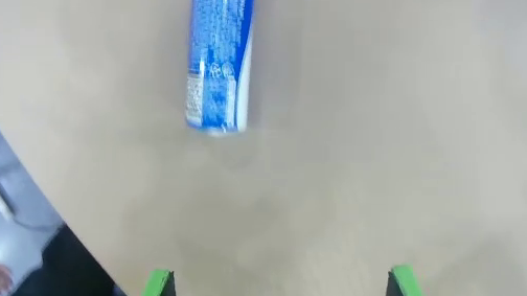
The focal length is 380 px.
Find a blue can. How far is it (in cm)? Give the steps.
Pixel: (221, 51)
Edges: (188, 49), (250, 52)
Apparent size = √((250 - 188)² + (52 - 49)²) = 62 px
Actual size ≈ 5.2 cm
Distance from the camera = focal length × actual size / apparent size = 380 × 5.2 / 62 = 31.9 cm
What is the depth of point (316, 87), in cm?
32.4
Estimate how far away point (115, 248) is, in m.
0.423
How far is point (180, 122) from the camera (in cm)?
36.2
